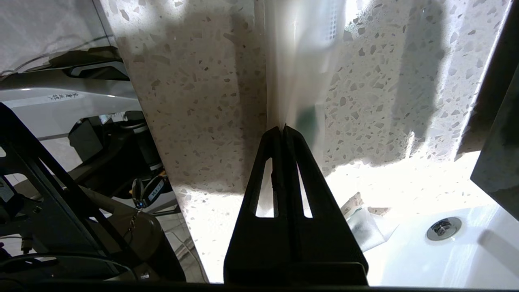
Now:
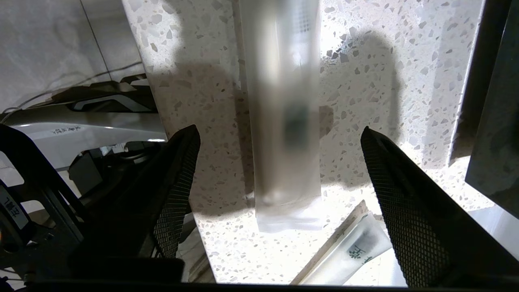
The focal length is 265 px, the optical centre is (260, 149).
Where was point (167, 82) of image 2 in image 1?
[142, 56]
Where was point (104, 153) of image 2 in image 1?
[103, 121]
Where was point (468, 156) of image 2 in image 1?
[477, 152]
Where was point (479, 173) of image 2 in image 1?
[486, 170]
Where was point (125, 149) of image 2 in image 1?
[125, 118]
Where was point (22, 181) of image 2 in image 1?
[4, 154]
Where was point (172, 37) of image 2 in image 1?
[145, 3]
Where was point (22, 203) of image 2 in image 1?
[6, 176]
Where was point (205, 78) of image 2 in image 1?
[186, 54]
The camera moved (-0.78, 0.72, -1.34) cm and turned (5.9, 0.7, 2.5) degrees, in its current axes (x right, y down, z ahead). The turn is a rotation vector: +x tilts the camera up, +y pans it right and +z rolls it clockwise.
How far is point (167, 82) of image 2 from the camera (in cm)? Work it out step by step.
Same point in image 1: (142, 56)
Lens distortion: small
With the camera's turn undone = (142, 56) rotated by (-5.9, -0.7, -2.5) degrees = (138, 90)
Disparity in x = 138 − 167 = -29 px
Pixels from centre = 138 − 260 = -122 px
Depth = (focal length × move right − pixels from centre × move ahead) ÷ disparity = (265 × (-0.78) − (-122) × (-1.34)) ÷ (-29) = (-206.7 − 163.48) ÷ (-29) = -370.18 ÷ (-29) = 12.8 cm
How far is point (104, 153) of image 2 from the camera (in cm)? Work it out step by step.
Same point in image 1: (103, 121)
Lens distortion: small
With the camera's turn undone = (103, 121) rotated by (-5.9, -0.7, -2.5) degrees = (99, 155)
Disparity in x = 99 − 104 = -5 px, too small to triangulate
Depth by eye ≈ 85.8 cm
